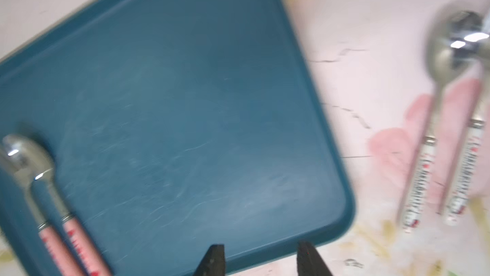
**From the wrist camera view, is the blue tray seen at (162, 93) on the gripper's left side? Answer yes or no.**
Yes

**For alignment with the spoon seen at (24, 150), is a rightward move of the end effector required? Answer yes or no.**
No

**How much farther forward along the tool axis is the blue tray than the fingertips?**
146 millimeters more.

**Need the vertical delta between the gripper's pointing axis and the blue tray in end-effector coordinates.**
Jog 16 millimeters up.

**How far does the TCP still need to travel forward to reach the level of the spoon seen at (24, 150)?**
134 millimeters ahead.

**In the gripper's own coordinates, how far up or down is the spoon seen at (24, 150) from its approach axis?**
Go 37 millimeters down.

